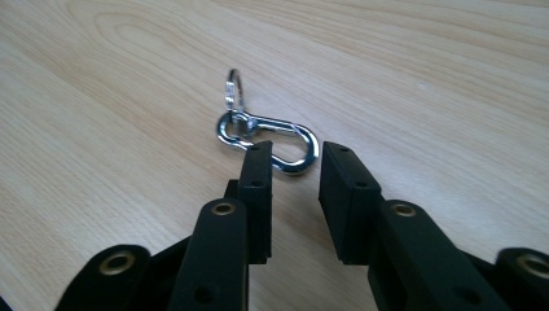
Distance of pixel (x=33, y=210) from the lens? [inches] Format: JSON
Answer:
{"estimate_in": 5.2}
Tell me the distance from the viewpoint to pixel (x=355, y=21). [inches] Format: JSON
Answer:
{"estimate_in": 6.1}
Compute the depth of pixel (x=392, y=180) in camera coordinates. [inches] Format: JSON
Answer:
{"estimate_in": 4.6}
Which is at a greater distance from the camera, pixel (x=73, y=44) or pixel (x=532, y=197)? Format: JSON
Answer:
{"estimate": "pixel (x=73, y=44)"}
